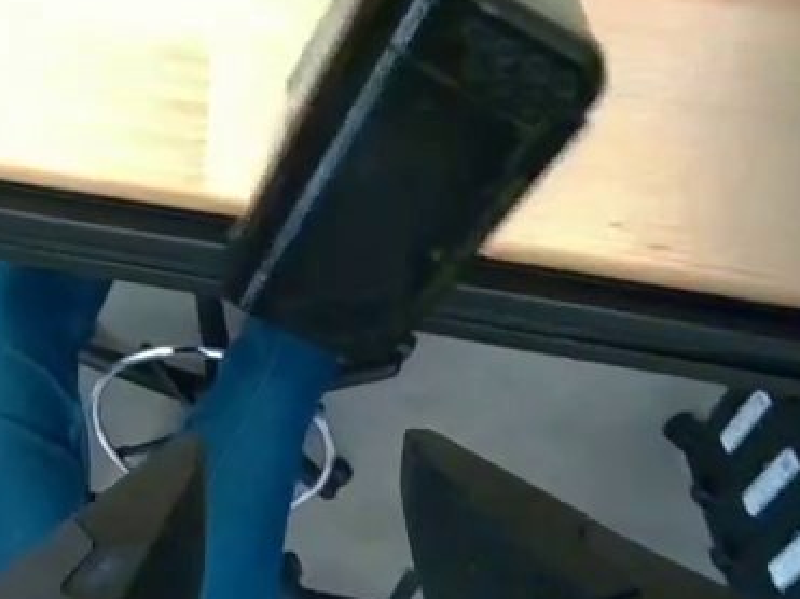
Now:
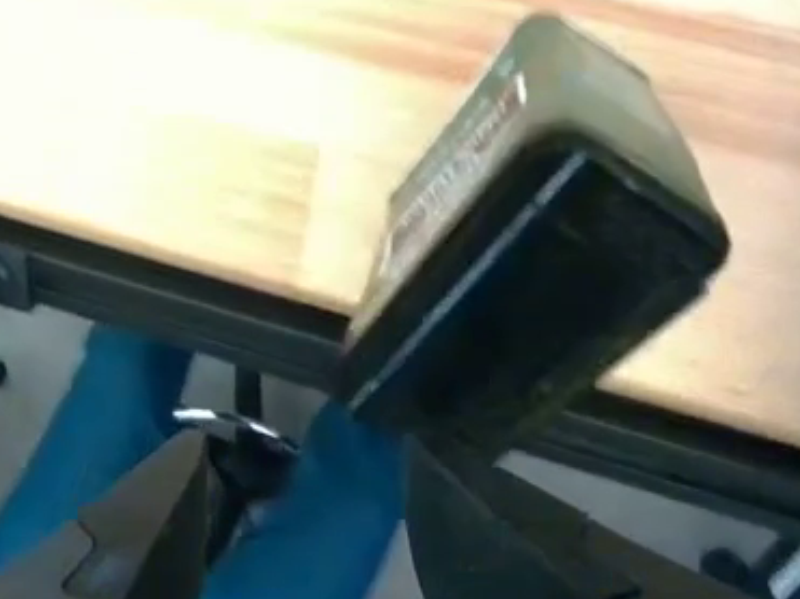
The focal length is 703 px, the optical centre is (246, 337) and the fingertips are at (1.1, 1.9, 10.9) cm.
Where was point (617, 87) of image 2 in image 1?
out of view
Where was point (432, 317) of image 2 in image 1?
[307, 194]
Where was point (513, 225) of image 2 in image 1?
[375, 75]
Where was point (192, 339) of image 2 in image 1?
[108, 266]
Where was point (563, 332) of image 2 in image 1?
[443, 192]
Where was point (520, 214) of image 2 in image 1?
[381, 60]
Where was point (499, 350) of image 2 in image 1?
[381, 220]
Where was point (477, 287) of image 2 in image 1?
[348, 152]
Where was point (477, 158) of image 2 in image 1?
[342, 11]
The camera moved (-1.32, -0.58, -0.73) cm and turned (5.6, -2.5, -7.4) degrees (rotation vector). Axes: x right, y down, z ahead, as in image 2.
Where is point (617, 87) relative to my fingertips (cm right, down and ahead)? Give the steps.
Same point in image 1: out of view, so can't triangulate
Depth by eye ≈ 11.6 cm
Right of the camera = (x − centre x) × depth ÷ focal length = (617 − 246) × 11.6 ÷ 703 = 6.1 cm
Down from the camera = (y − centre y) × depth ÷ focal length = (87 − 337) × 11.6 ÷ 703 = -4.1 cm
From the fingertips = (right, down, depth) − fingertips = (6.1, -4.1, 11.6) − (1.1, 1.9, 10.9) = (5.0, -6.0, 0.7) cm
Between the fingers? no
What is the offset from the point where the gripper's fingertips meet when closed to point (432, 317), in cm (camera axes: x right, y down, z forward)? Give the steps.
Same point in image 1: (307, 194)
Lens distortion: small
Without the rotation = (307, 194) rotated by (-5.6, 2.5, 7.4) degrees = (350, 275)
Shift in x = 350 − 432 = -82 px
Pixels from centre = 350 − 246 = 104 px
Depth = (focal length × move right − pixels from centre × move ahead) ÷ shift = (703 × (-1.32) − 104 × (-0.73)) ÷ (-82) = (-927.96 − (-75.92)) ÷ (-82) = -852.04 ÷ (-82) = 10.4 cm
Right of the camera = (x − centre x) × depth ÷ focal length = (432 − 246) × 10.4 ÷ 703 = 2.8 cm
Down from the camera = (y − centre y) × depth ÷ focal length = (317 − 337) × 10.4 ÷ 703 = -0.3 cm
From the fingertips = (right, down, depth) − fingertips = (2.8, -0.3, 10.4) − (1.1, 1.9, 10.9) = (1.7, -2.2, -0.5) cm
Between the fingers? no
